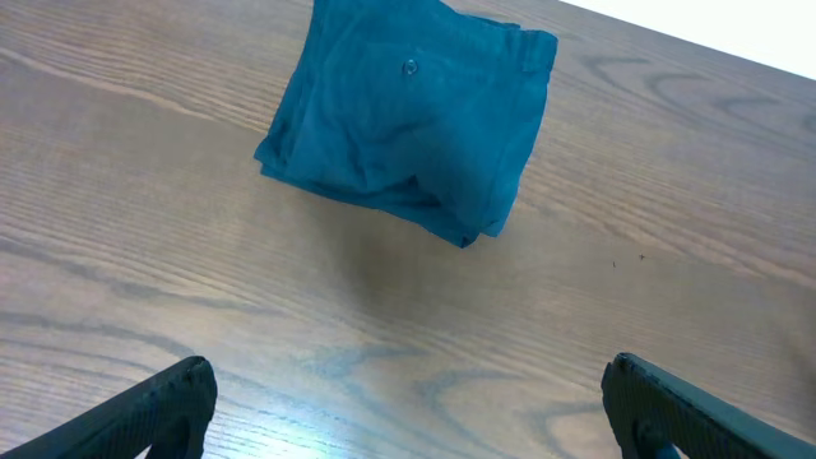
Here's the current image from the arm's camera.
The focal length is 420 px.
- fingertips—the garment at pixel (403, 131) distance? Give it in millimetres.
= 329
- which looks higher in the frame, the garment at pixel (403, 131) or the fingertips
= the garment at pixel (403, 131)
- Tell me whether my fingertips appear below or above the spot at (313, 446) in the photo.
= above
